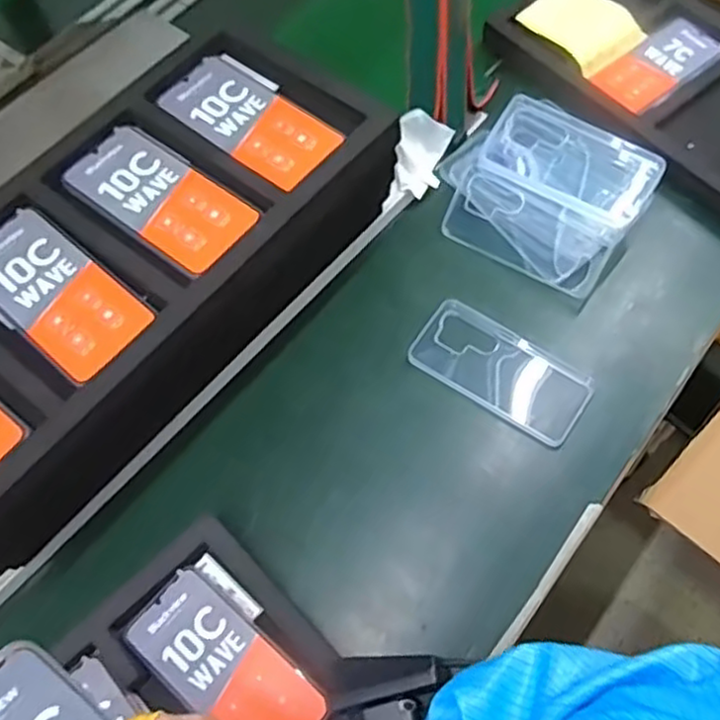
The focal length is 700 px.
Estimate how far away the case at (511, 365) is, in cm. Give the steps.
Edge pixels: (423, 325), (578, 419)
Real size across the view: about 17.7 cm
Apparent size = sqrt((578 - 423)^2 + (419 - 325)^2) = 181 px
Depth = focal length * real size / apparent size = 700 * 17.7 / 181 = 68.5 cm
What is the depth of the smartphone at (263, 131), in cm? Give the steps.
Edge pixels: (185, 74), (319, 166)
Real size across the view: about 14.2 cm
Apparent size = sqrt((319 - 185)^2 + (166 - 74)^2) = 163 px
Depth = focal length * real size / apparent size = 700 * 14.2 / 163 = 61.0 cm
